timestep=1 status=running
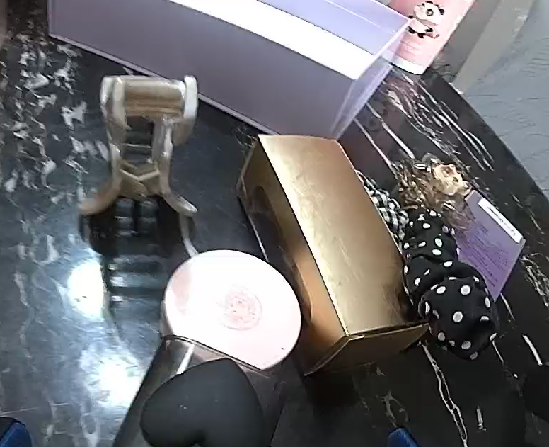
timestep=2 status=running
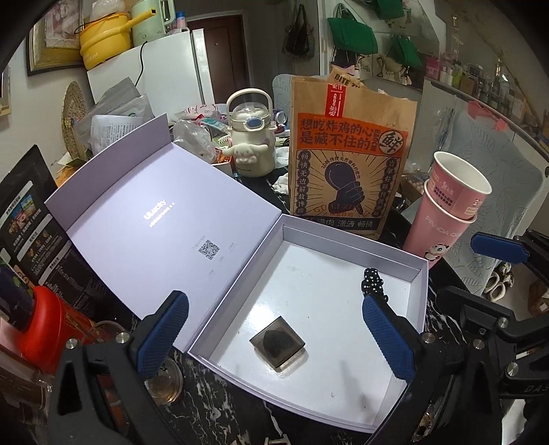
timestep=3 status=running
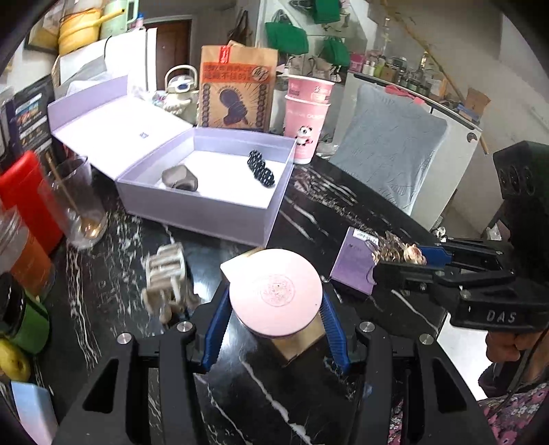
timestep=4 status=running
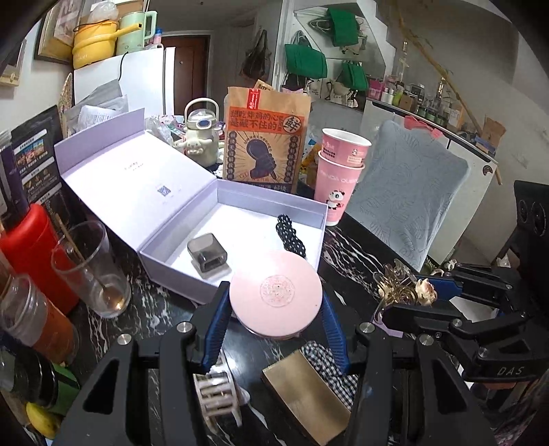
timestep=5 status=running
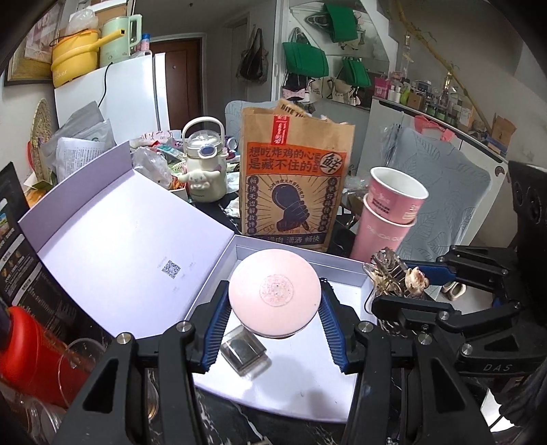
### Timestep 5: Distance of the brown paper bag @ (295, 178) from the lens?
28.0cm

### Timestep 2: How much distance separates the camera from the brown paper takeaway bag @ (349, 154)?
22.8cm

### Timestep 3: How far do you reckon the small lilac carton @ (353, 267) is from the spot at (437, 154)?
148.4cm

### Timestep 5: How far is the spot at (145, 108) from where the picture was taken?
64.0cm

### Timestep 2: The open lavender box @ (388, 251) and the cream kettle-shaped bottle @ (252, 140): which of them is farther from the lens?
the cream kettle-shaped bottle

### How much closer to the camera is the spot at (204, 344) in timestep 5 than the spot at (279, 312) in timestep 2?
18.4cm

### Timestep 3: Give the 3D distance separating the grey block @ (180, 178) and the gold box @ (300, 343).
26.0cm

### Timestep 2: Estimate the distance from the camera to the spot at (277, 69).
210.4cm

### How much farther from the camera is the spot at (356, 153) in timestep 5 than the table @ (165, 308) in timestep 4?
168.2cm

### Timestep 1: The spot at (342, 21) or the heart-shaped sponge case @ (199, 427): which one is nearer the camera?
the heart-shaped sponge case @ (199, 427)

